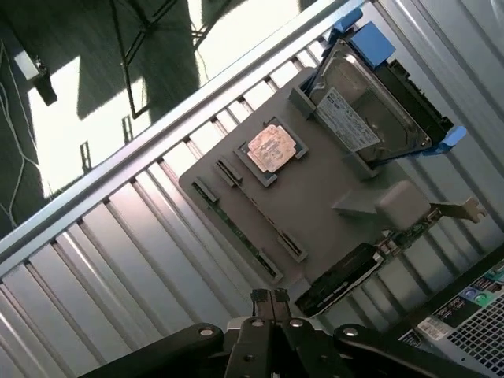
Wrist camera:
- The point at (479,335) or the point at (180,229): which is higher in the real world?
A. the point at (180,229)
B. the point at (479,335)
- B
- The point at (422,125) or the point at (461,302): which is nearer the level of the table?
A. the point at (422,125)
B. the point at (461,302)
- B
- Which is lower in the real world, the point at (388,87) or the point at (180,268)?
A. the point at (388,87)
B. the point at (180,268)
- B
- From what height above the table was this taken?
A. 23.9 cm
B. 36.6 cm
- B
